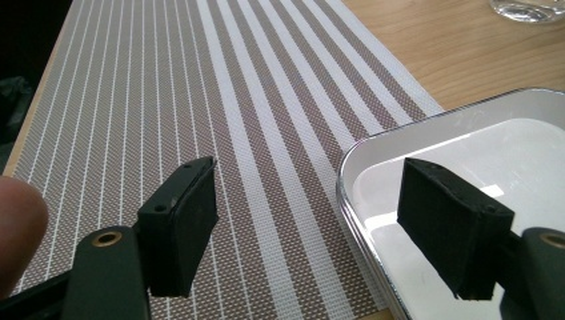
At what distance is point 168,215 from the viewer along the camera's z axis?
68mm

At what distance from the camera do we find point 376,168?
16.5 cm

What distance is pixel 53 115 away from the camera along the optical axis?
0.770 ft

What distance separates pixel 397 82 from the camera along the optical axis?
0.23 m

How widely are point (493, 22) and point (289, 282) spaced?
29.8 centimetres

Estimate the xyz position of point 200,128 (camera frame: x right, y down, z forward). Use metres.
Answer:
(-0.060, -0.023, 0.212)

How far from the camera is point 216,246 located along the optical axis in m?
0.16

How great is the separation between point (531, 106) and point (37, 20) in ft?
4.73

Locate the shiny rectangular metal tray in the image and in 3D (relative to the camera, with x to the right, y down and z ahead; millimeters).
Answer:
[465,134], at (110, -15, 173)

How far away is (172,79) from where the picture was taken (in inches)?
9.86

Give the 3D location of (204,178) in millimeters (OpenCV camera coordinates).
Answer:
(-24, 6, 88)

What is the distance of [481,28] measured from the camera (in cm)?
26.2

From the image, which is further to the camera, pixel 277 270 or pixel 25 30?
pixel 25 30

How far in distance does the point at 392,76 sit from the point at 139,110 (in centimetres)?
20.4

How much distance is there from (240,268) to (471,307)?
0.347 ft

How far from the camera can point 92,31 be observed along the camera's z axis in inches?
12.41

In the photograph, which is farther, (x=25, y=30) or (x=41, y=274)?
(x=25, y=30)

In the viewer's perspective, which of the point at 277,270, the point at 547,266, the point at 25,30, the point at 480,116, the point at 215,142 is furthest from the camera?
the point at 25,30
